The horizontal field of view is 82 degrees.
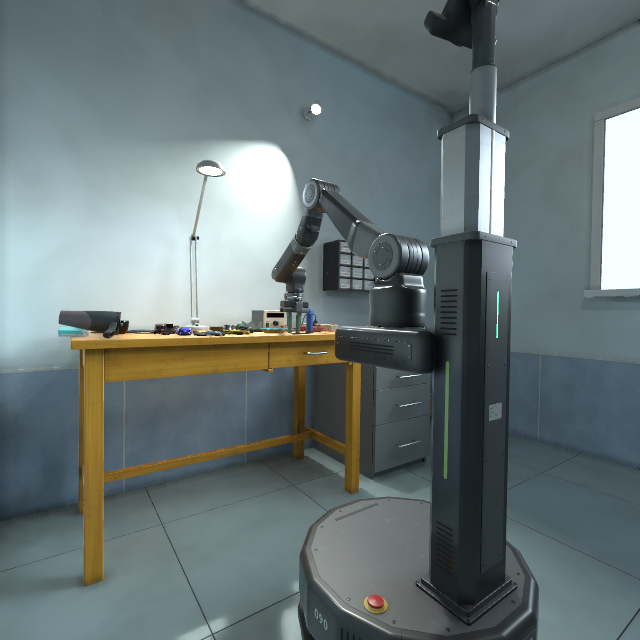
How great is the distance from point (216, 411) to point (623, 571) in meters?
1.746

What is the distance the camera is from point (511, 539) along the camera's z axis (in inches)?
54.48

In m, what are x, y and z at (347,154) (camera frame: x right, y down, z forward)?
(0.180, -1.083, 2.413)

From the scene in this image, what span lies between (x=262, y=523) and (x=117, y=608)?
54.8 cm

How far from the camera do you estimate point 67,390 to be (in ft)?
5.155

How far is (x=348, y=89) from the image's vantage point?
240.5 cm

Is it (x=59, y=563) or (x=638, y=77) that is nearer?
(x=59, y=563)

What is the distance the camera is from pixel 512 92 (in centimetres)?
262.9

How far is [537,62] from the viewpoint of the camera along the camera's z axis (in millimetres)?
2411

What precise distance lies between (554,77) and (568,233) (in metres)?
1.037

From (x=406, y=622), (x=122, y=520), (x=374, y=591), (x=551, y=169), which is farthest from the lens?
(x=551, y=169)

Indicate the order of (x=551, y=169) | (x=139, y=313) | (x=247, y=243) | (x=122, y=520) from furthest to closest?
(x=551, y=169) → (x=247, y=243) → (x=139, y=313) → (x=122, y=520)

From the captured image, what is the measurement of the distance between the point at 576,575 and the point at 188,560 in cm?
127.6

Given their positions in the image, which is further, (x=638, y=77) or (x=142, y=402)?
(x=638, y=77)

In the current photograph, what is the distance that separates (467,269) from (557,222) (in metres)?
2.155

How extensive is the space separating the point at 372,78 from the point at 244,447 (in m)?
2.493

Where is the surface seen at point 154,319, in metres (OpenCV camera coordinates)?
(-0.793, -0.002, 1.767)

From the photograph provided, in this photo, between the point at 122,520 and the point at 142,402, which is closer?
the point at 122,520

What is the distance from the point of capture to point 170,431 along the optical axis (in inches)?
71.44

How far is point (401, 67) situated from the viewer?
2479mm

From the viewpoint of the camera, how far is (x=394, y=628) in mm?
690

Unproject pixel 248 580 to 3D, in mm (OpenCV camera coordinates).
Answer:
(-224, 815, 1152)

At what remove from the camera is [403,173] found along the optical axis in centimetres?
271.5
